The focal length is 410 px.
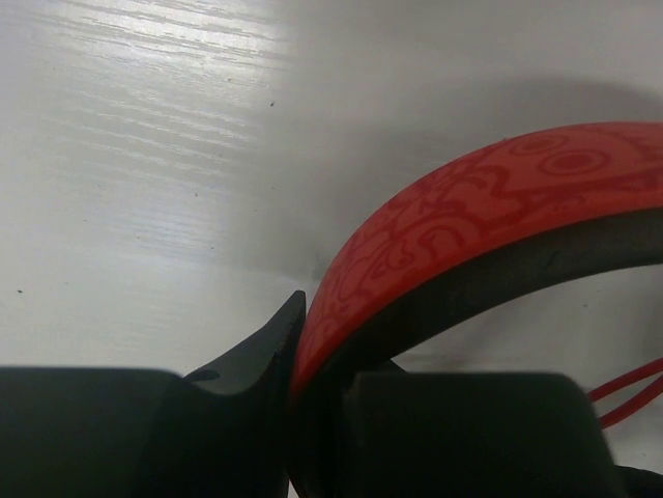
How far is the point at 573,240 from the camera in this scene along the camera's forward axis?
0.064 m

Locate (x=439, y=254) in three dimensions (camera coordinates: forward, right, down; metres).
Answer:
(0.068, 0.018, 0.000)

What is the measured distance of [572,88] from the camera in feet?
0.422

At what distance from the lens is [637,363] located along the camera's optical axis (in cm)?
18.8

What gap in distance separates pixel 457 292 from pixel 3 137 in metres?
0.148

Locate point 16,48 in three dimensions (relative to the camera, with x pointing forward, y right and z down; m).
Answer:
(0.118, -0.092, -0.060)

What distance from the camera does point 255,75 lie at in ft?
0.405

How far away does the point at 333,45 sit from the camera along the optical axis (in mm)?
120

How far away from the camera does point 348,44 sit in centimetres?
12.0

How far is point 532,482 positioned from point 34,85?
156 mm

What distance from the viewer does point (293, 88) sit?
0.126 meters

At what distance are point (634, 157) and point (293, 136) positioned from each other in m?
0.095

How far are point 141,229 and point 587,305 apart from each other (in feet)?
0.596

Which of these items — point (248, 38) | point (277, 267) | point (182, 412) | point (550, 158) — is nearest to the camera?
point (182, 412)

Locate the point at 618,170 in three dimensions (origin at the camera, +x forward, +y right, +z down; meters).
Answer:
(0.062, 0.045, -0.013)

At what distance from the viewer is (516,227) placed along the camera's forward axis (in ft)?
0.208

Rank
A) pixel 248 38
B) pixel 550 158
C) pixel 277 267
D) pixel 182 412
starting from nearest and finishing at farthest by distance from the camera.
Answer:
pixel 182 412
pixel 550 158
pixel 248 38
pixel 277 267

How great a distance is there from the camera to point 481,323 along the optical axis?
0.567ft

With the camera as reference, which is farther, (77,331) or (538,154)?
(77,331)

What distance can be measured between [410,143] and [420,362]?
0.098 m

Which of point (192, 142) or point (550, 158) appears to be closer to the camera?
point (550, 158)
